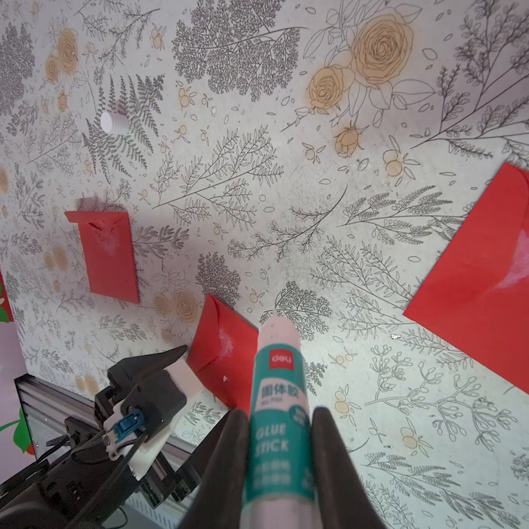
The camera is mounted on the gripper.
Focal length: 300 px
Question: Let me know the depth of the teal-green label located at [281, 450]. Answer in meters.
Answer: It's 0.075m away.

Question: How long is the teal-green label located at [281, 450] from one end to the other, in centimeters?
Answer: I'd say 4.2cm.

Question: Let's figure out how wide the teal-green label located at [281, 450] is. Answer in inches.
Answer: 0.7in

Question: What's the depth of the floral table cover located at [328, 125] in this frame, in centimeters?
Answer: It's 22.6cm away.

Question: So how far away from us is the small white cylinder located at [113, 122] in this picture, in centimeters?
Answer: The depth is 31.9cm.

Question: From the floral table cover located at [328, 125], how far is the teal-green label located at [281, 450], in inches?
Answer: Close to 8.2in.

